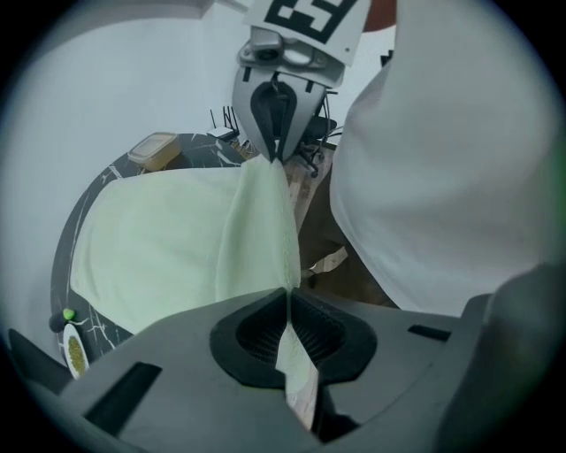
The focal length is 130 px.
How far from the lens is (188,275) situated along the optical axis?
148mm

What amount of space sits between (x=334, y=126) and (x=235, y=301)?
1.382 m

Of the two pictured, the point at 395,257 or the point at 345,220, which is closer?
the point at 395,257

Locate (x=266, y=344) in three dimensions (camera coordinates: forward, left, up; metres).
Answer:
(0.073, 0.013, -0.082)

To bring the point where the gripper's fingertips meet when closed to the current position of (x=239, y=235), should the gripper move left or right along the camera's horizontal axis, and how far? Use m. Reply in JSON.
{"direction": "left", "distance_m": 0.071}

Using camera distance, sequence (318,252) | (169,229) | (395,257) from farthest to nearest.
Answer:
(318,252) > (169,229) > (395,257)

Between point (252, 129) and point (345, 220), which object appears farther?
point (345, 220)

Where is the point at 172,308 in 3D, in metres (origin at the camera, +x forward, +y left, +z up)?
(0.124, 0.145, -0.107)

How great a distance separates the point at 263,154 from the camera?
15.1cm

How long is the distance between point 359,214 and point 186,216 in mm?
251

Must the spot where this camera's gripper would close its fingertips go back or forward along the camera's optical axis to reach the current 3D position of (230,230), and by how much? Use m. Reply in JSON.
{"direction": "forward", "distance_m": 0.067}

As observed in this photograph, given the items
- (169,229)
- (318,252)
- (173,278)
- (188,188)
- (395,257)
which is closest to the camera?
(395,257)

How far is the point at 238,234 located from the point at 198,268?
0.071m

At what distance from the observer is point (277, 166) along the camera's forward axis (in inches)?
6.02

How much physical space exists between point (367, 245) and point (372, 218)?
3.4cm

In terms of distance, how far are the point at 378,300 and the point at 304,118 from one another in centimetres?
25.4

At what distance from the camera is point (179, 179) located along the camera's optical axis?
221mm

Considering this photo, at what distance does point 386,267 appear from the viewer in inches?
4.83

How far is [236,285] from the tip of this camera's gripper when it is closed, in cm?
8.4

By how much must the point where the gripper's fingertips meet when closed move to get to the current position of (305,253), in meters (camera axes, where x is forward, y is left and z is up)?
(0.416, -0.074, -0.061)

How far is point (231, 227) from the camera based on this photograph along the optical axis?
17.9 cm

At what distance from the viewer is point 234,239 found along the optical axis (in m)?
0.173

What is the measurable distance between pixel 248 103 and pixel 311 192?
1106 millimetres

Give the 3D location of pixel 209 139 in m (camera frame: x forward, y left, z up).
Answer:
(0.303, 0.210, 0.237)

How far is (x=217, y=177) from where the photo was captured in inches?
8.95

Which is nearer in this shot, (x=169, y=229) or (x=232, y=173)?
(x=169, y=229)

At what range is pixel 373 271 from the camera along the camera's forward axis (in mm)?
141
